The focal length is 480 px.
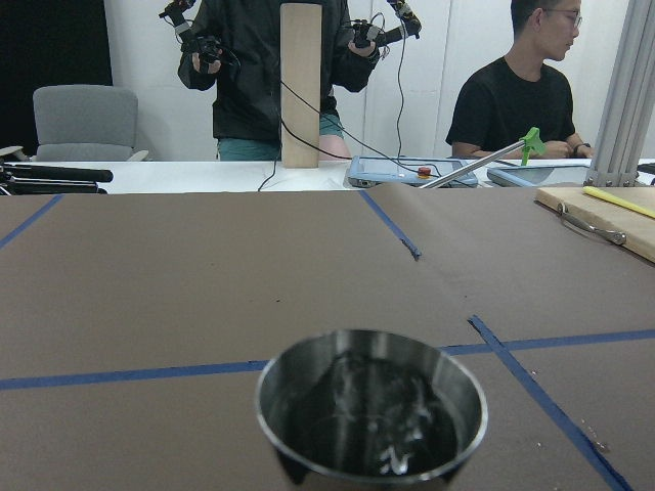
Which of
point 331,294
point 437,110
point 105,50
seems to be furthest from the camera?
point 437,110

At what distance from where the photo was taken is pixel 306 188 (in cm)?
108.4

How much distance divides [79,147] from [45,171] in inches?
53.97

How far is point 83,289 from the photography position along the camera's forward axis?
0.387 meters

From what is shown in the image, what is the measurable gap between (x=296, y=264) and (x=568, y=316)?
23.3 cm

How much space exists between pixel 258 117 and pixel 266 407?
60.40 inches

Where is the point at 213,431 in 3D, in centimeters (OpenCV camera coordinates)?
(-6.0, 9.6, 24.8)

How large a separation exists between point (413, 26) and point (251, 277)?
1044mm

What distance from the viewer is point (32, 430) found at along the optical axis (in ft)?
0.802

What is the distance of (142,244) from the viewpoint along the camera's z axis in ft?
1.564

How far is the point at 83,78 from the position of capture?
2.107m

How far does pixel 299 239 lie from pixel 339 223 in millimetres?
71

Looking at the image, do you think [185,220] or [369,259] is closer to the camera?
[369,259]

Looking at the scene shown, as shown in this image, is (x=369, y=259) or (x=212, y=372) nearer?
(x=212, y=372)

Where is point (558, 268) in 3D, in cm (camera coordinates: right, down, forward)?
(22.0, 1.9, 45.4)

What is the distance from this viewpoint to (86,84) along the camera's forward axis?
83.32 inches

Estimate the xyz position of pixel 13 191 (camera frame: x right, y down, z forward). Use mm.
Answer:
(-517, -93, 780)

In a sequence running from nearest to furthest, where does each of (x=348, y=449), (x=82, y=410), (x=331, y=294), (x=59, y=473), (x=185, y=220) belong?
1. (x=348, y=449)
2. (x=59, y=473)
3. (x=82, y=410)
4. (x=331, y=294)
5. (x=185, y=220)

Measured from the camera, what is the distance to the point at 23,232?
0.499 m

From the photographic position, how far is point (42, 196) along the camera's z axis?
0.614 m

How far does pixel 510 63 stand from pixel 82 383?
1.704 meters

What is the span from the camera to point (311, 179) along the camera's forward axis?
116.4cm
